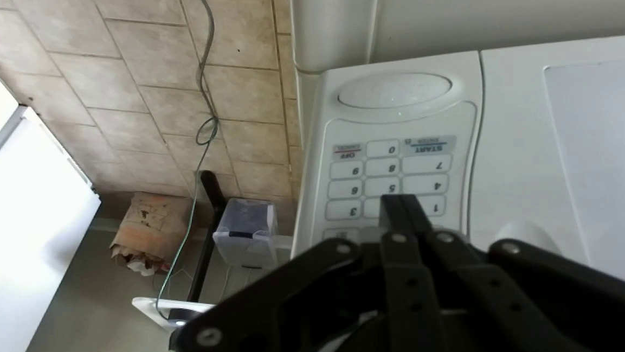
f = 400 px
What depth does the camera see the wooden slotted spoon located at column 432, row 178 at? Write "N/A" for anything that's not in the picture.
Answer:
N/A
Measure how much further back the point at column 110, row 166 is relative to the point at column 537, row 107.
Answer:
208.1 cm.
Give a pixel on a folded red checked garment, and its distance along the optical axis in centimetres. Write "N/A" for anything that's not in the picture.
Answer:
N/A
